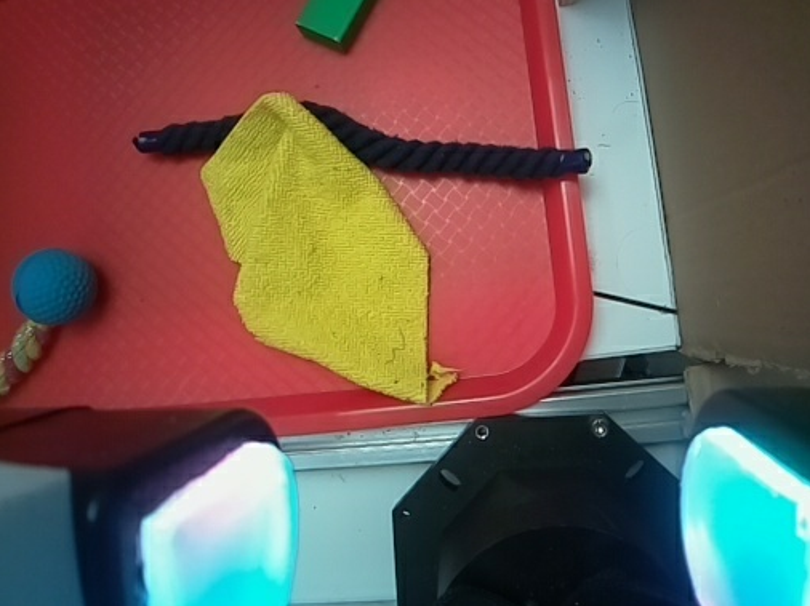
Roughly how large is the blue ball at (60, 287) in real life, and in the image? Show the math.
Real size ≈ 4.3 cm
Edge pixels: (13, 287), (95, 287)
Apparent size = 95 − 13 = 82 px
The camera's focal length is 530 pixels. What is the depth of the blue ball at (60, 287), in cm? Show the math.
Depth = focal length × real size ÷ apparent size = 530 × 4.3 ÷ 82 = 27.8 cm
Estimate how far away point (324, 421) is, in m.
0.287
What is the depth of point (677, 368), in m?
0.291
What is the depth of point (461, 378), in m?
0.294
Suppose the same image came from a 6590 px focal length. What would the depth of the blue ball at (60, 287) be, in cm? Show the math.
Depth = focal length × real size ÷ apparent size = 6590 × 4.3 ÷ 82 = 345.6 cm
